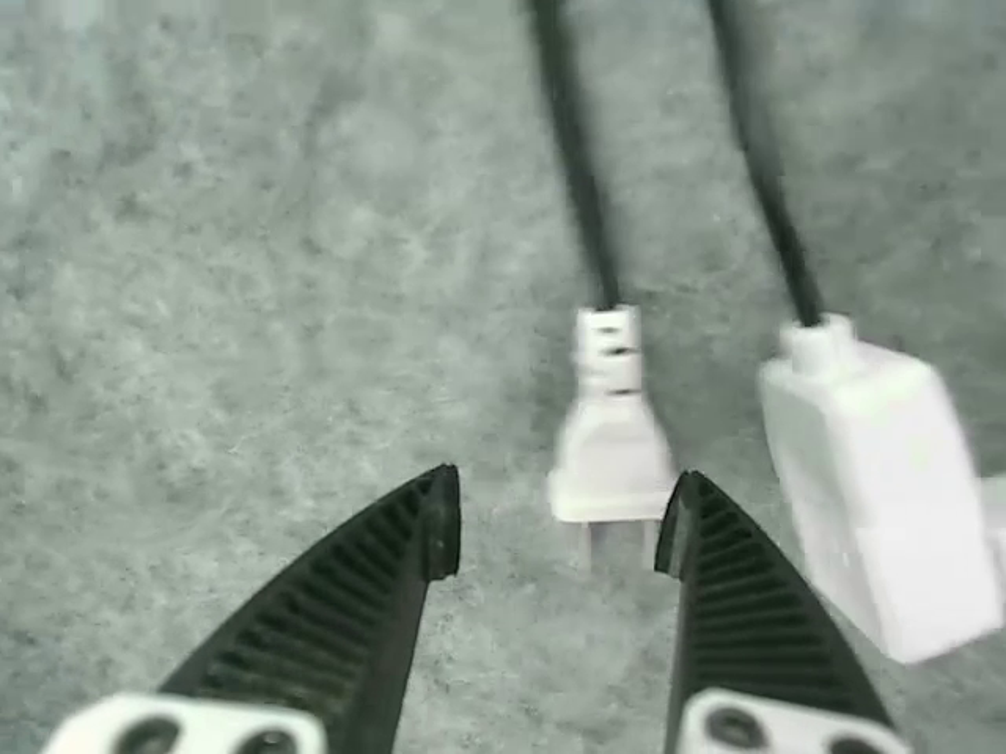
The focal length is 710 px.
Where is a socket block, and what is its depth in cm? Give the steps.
Pixel: (881, 503)
Opposite edges: (828, 315), (932, 655)
Apparent size = sqrt((932 - 828)^2 + (655 - 315)^2) = 356 px
Physical size ≈ 5.8 cm
Distance from the camera = focal length * physical size / apparent size = 710 * 5.8 / 356 = 11.6 cm
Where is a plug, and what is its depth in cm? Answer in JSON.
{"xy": [612, 456], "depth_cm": 13.4}
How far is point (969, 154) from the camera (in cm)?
12.3
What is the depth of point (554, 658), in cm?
15.2
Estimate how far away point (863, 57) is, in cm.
11.9
